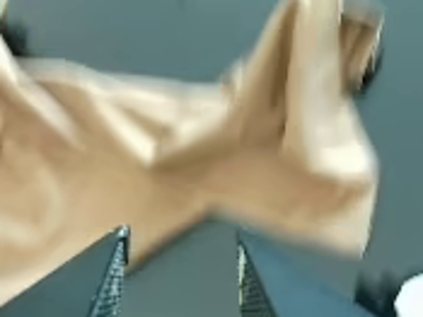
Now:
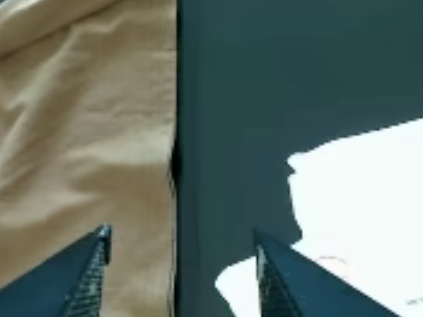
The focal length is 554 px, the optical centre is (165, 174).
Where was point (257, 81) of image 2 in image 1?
out of view
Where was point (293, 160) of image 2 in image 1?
out of view
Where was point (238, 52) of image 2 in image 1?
out of view
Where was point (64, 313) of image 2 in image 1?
on the gripper
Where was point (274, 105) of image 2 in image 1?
out of view
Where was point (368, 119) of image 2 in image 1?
out of view
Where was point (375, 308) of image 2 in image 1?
on the gripper
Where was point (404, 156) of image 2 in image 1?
out of view
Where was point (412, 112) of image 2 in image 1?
out of view
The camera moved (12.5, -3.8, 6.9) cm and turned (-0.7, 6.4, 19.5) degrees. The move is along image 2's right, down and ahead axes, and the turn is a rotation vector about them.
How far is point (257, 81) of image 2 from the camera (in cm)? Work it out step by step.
Match in image 1: out of view, so can't triangulate
Depth ~ 43.0 cm
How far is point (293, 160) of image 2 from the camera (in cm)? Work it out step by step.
Match in image 1: out of view, so can't triangulate
Depth ~ 41.5 cm
